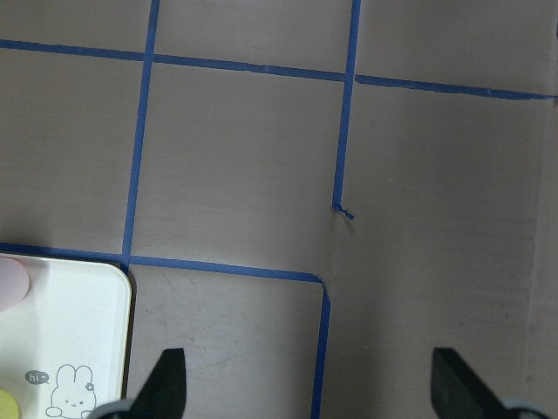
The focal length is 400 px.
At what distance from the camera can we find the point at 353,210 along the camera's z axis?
0.477 metres

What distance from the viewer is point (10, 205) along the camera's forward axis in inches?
18.73

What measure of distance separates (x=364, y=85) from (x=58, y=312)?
0.447 metres

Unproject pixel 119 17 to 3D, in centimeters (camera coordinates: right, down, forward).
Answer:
(-19.3, -23.1, 48.3)

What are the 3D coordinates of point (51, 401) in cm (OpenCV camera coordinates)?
(-26.8, 22.1, 46.8)

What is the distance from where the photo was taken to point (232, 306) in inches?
18.61

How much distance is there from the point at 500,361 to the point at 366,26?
0.426m

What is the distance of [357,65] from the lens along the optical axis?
48.3cm

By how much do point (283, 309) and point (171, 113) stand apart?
26.6 cm

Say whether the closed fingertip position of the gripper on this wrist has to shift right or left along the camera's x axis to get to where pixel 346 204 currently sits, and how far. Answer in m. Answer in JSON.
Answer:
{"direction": "right", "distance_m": 0.065}

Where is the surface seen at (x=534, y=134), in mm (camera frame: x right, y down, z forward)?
(301, -91, 481)

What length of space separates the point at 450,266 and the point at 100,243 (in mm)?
411

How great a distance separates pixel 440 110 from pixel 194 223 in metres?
0.321

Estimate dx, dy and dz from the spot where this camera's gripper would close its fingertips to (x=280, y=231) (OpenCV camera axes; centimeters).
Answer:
(-1.3, -3.3, 31.5)

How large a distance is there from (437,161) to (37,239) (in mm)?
480

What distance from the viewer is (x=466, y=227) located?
1.565ft

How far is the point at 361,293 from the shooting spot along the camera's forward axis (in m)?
0.474

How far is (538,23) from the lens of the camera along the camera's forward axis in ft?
1.591

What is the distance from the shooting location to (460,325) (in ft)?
1.553

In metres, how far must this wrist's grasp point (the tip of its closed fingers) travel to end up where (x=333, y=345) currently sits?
0.330

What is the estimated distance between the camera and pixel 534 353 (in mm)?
473

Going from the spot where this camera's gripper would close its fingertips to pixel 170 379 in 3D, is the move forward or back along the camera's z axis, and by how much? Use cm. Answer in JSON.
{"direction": "back", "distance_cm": 3.4}
